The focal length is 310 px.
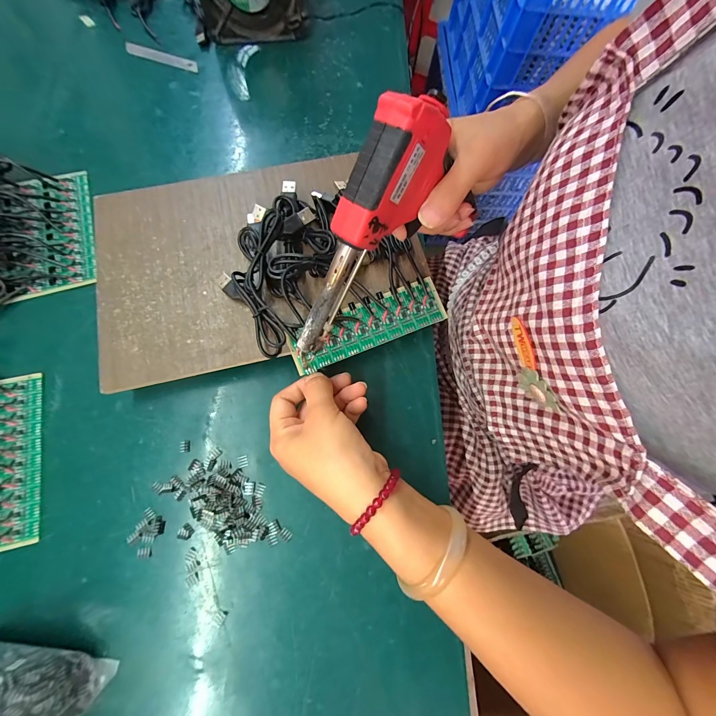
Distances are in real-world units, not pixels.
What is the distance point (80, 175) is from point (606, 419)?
0.532 metres

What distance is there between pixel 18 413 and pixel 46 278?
0.131 metres

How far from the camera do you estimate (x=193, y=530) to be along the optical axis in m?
0.258

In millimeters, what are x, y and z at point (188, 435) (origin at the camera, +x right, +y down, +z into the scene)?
(-152, 69, 279)

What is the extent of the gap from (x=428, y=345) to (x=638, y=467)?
17.8 cm

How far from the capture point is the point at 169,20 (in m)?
0.409

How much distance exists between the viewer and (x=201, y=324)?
0.274 meters

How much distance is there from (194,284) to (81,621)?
11.04 inches

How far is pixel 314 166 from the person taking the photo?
0.327 metres

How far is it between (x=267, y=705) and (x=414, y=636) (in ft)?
0.389

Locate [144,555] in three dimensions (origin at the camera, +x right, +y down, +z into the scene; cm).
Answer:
(-17.3, 16.0, 25.2)

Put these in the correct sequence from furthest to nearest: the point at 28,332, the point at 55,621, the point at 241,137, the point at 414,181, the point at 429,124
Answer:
the point at 241,137 → the point at 28,332 → the point at 55,621 → the point at 414,181 → the point at 429,124

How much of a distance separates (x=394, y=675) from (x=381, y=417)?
192 mm

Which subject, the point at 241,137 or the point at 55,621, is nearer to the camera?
the point at 55,621

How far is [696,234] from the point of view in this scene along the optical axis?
14.1cm

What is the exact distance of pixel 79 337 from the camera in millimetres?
299

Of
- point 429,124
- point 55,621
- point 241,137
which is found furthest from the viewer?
point 241,137

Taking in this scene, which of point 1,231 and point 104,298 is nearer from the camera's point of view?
point 104,298

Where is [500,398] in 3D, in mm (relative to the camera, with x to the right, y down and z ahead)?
(128, 37, 280)

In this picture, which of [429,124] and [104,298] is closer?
[429,124]

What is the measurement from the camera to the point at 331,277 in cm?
21.4

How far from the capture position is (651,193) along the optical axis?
15.8 cm

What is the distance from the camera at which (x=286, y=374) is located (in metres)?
0.299
